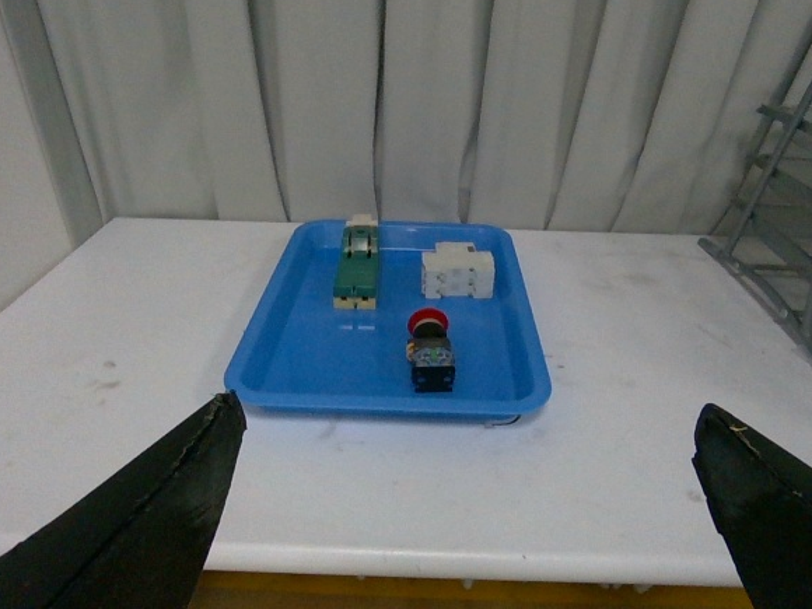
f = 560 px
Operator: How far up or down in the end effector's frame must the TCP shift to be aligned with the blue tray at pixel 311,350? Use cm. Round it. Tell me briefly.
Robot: Shift 25 centimeters down.
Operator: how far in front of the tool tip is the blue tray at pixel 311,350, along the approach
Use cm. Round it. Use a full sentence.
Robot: Moving straight along its axis, the tool tip reaches the level of the blue tray at pixel 311,350 after 35 centimeters.
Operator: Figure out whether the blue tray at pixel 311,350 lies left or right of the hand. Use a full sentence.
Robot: For alignment with the blue tray at pixel 311,350, the direction of travel is left.
